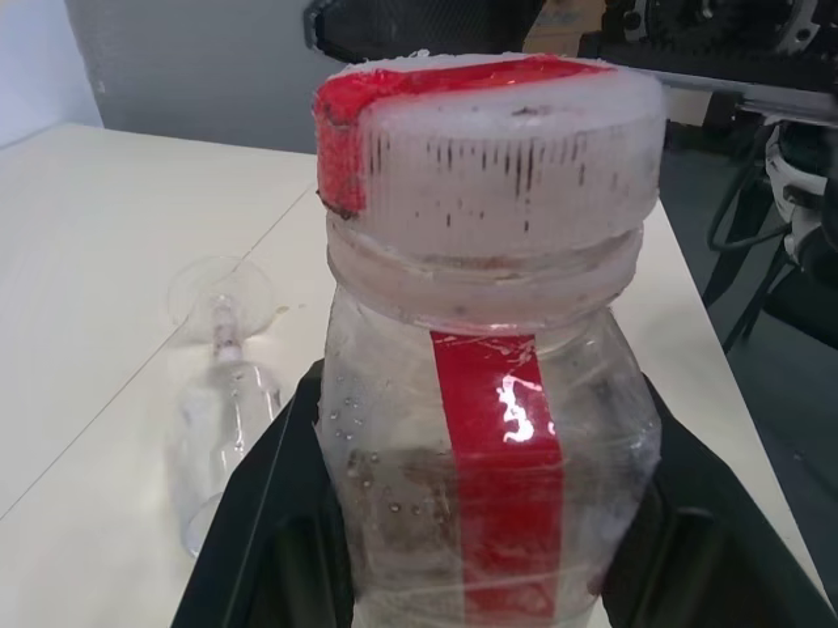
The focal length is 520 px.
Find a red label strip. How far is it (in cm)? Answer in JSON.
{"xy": [507, 452], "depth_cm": 5.6}
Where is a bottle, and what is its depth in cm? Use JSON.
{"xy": [490, 428], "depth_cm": 5.7}
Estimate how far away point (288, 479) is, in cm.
6.2
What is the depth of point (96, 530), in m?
0.242
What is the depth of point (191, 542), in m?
0.239
